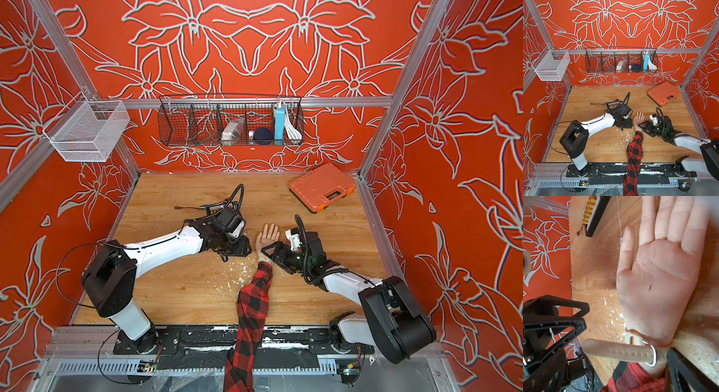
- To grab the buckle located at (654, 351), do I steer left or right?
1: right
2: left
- 1
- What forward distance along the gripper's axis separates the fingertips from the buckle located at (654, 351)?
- 0.8 cm.
